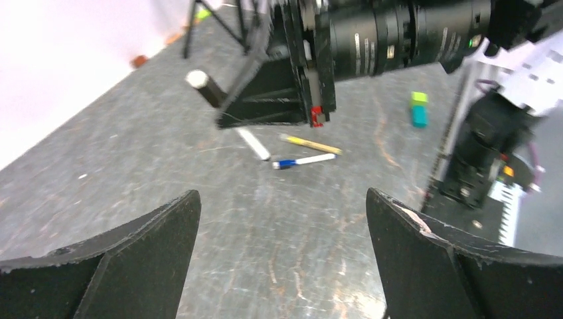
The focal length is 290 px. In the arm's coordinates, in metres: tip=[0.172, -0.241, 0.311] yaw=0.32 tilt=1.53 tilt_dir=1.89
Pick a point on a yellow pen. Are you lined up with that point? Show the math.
Yellow pen: pixel (294, 139)
Spot straight below the gripper: (294, 307)
Offset right in the image ~ 0.007 m
Offset up in the image ~ 0.287 m
Image right, in the arm's axes = (cos(yaw), sin(yaw)) = (cos(0.32), sin(0.32)) = (0.949, 0.315)
Image up, in the arm's axes = (-sin(yaw), cos(yaw)) = (-0.315, 0.949)
Move = offset right * image right + offset up * image up = 0.007 * (0.949, 0.315) + 0.287 * (-0.315, 0.949) = (-0.084, 0.275) m
Goal = tip + move = (0.172, -0.241) + (-0.084, 0.275) = (0.088, 0.034) m
Length of the move = sqrt((-0.084)**2 + 0.275**2) = 0.288 m
Lined up (within 0.02 m)? 0.288 >= 0.02, so no
